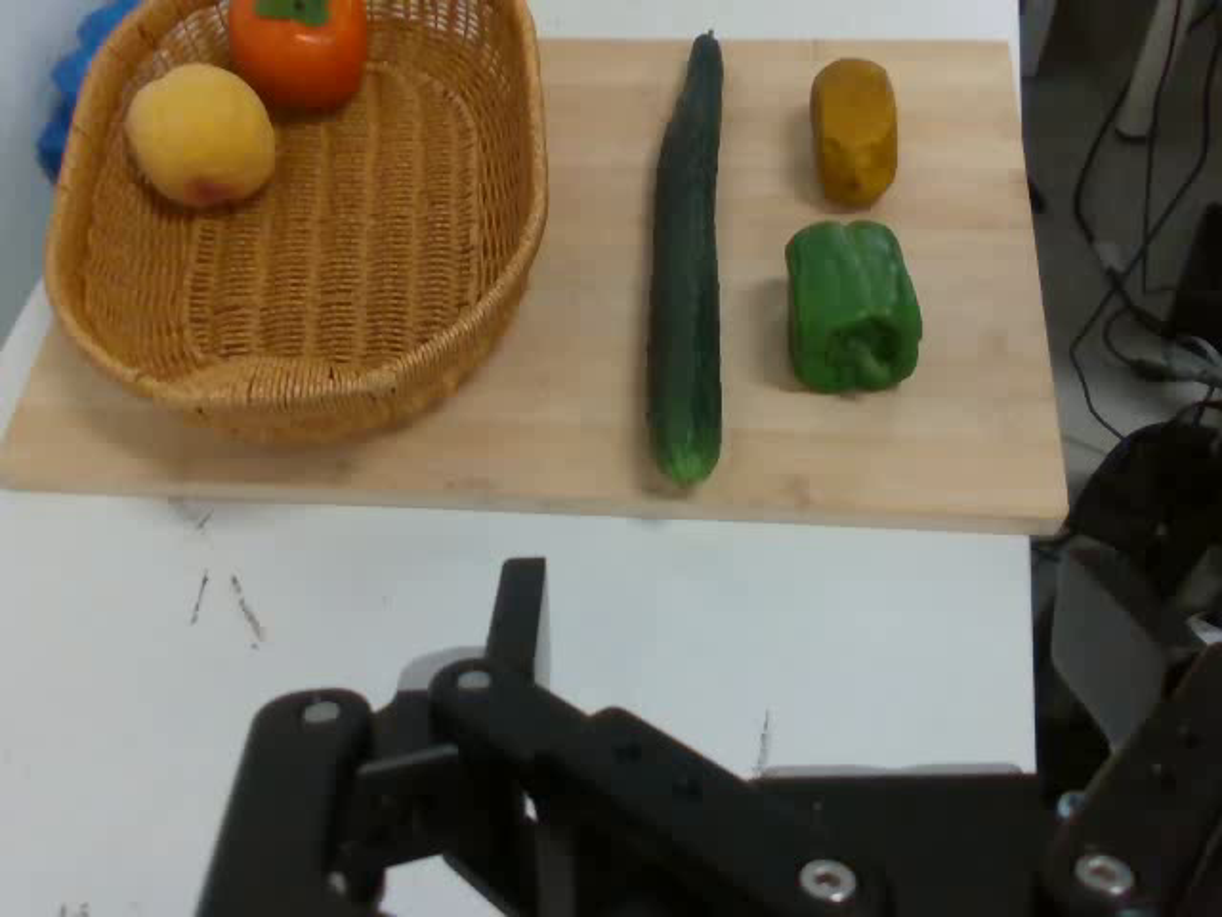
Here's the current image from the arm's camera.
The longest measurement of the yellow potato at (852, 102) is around 3.4 inches.
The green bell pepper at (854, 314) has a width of 2.5 inches.
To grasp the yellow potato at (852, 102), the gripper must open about 1.7 inches.
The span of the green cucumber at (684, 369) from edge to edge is 1.3 inches.
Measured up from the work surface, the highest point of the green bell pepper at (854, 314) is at 2.8 inches.
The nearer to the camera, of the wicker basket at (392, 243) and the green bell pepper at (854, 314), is the green bell pepper.
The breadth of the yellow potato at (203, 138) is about 3.0 inches.
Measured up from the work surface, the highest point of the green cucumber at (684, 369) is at 2.1 inches.
